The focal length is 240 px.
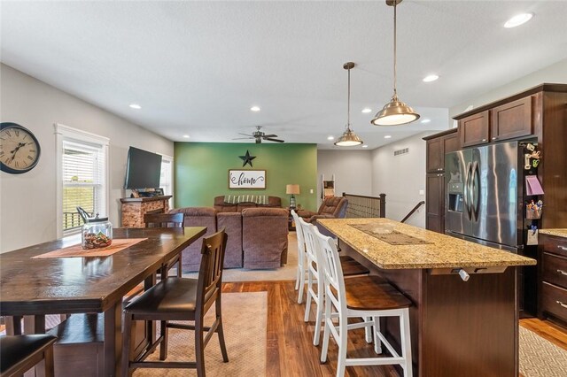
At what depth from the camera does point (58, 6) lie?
1.86m

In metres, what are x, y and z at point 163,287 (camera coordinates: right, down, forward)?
(-0.86, 0.70, 1.74)

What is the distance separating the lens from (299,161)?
8016mm

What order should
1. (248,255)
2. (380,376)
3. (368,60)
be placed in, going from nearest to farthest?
1. (380,376)
2. (368,60)
3. (248,255)

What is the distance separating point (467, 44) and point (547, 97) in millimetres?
936

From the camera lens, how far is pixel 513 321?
4.80 feet

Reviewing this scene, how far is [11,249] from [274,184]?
19.6 ft

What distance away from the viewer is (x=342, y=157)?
31.9 ft

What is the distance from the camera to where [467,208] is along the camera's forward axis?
9.82ft

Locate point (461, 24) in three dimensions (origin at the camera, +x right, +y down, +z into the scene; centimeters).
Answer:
(152, -141, 209)

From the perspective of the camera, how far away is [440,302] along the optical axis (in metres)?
1.42

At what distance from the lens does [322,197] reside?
9398 millimetres

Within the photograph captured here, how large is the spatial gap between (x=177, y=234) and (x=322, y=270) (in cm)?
134

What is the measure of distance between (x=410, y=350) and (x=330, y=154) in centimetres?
860

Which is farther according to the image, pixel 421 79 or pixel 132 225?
pixel 132 225

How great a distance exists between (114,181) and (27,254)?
346 cm

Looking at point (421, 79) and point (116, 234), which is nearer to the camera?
point (116, 234)

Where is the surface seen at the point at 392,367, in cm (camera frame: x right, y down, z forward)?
(82, 134, 183)

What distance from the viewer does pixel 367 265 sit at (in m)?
2.24

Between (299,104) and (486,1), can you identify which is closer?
(486,1)

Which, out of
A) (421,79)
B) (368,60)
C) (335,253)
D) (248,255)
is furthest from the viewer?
(248,255)

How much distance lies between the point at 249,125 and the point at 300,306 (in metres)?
4.10

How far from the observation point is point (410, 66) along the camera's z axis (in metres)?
2.82
